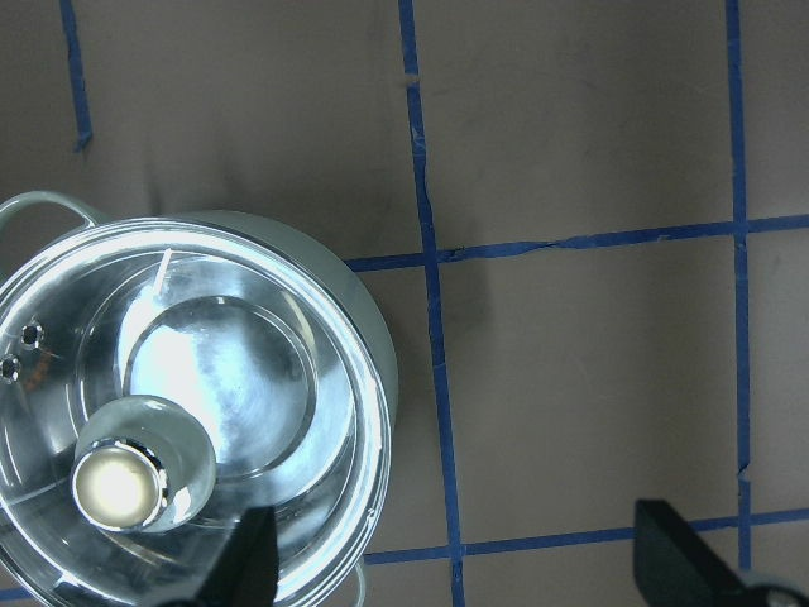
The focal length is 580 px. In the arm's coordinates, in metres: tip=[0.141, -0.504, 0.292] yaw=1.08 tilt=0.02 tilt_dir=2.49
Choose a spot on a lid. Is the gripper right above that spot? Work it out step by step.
Lid: pixel (183, 312)
Where the gripper would land: (423, 352)
Gap right in the picture ~ -0.167 m
Gap up in the picture ~ 0.038 m
Picture right, in the arm's axes = (cos(yaw), sin(yaw)) = (cos(1.08), sin(1.08)) = (0.471, 0.882)
Picture up, in the arm's axes = (-sin(yaw), cos(yaw)) = (-0.882, 0.471)
Move = gap right * picture right + gap up * picture up = -0.167 * (0.471, 0.882) + 0.038 * (-0.882, 0.471) = (-0.112, -0.129) m
Goal = tip + move = (0.141, -0.504) + (-0.112, -0.129) = (0.029, -0.633) m
Length of the move = sqrt((-0.112)**2 + (-0.129)**2) = 0.171 m
Lined up (within 0.02 m)? 0.171 >= 0.02, so no
